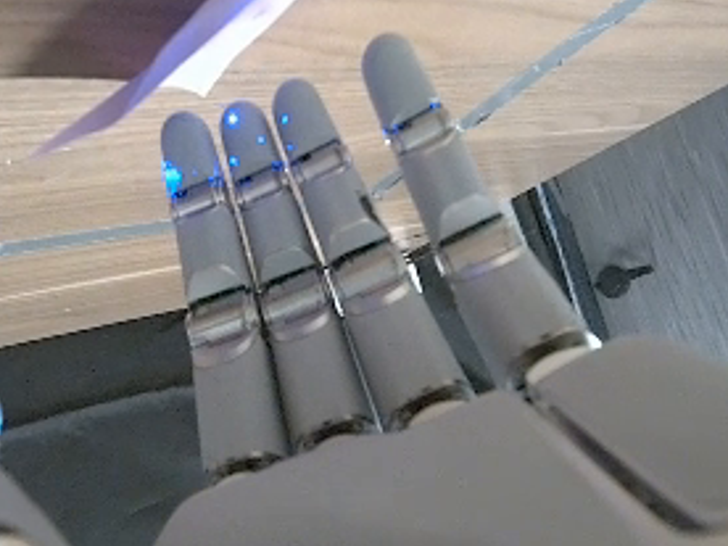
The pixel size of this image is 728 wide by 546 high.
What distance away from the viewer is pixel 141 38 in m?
0.163

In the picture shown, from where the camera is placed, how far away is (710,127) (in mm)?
1168

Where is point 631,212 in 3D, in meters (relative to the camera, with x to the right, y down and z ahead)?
(0.512, -0.107, 1.298)

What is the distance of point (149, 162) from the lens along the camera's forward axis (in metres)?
0.241

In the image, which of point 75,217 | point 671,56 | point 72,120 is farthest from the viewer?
point 671,56

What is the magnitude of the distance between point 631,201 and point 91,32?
4.209ft

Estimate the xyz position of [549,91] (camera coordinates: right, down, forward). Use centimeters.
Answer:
(9.1, -8.5, 33.1)

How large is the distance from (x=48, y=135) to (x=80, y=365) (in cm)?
35.6

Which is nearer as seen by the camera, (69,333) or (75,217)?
(75,217)

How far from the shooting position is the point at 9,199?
0.733ft

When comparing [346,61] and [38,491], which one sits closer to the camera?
[346,61]

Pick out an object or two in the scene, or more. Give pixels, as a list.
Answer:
- note (209, 35)

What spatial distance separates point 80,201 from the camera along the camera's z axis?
0.251 meters

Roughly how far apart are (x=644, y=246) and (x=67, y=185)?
1.257 meters

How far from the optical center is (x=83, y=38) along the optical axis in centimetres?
15.3

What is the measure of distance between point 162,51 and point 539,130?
28.1 centimetres

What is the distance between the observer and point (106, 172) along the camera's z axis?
23.4cm

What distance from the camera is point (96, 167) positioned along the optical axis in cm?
22.5
